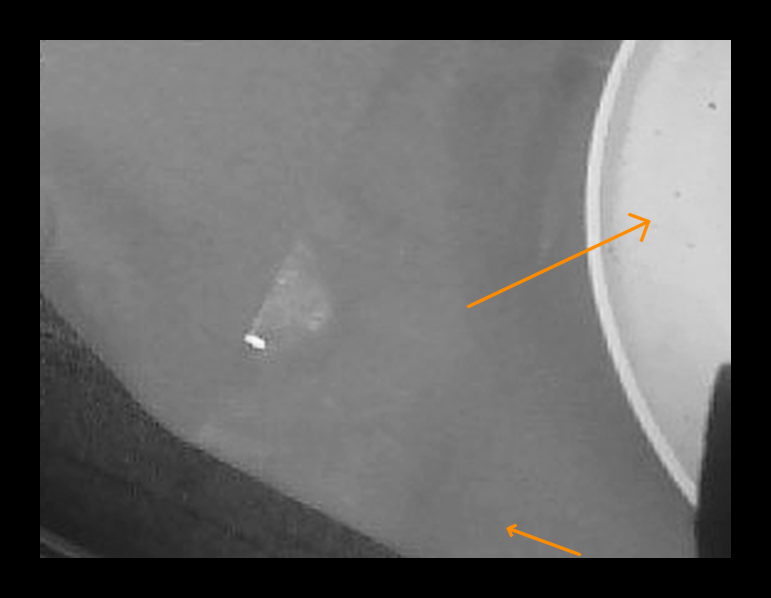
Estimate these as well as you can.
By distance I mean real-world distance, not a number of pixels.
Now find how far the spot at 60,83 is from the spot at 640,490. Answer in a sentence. In the real scene, the spot at 640,490 and the spot at 60,83 are separated by 18.4 cm, point to point.
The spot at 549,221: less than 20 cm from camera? no
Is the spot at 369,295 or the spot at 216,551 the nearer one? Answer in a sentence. Looking at the spot at 369,295 and the spot at 216,551, what sits nearer the lens is the spot at 369,295.
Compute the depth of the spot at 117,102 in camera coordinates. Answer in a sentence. The estimated depth of the spot at 117,102 from the camera is 32.7 cm.
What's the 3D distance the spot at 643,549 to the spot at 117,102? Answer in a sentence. The spot at 643,549 and the spot at 117,102 are 17.7 cm apart.
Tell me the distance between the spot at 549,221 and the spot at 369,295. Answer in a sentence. The 3D distance between the spot at 549,221 and the spot at 369,295 comes to 5.1 cm.
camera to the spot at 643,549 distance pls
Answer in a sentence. The spot at 643,549 has a depth from the camera of 32.0 cm.
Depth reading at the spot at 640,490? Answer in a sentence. The distance between the lens and the spot at 640,490 is 32.1 cm.
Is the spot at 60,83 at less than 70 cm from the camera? yes
